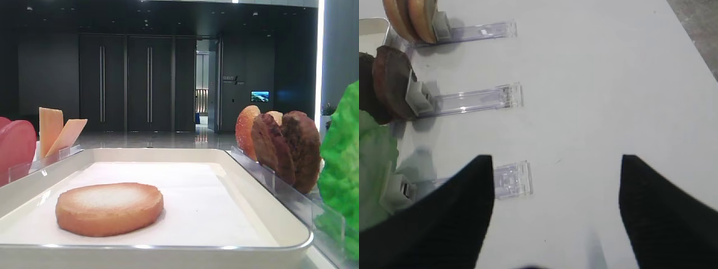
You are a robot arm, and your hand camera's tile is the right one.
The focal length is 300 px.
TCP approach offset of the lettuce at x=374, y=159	0.14m
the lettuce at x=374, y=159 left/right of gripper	left
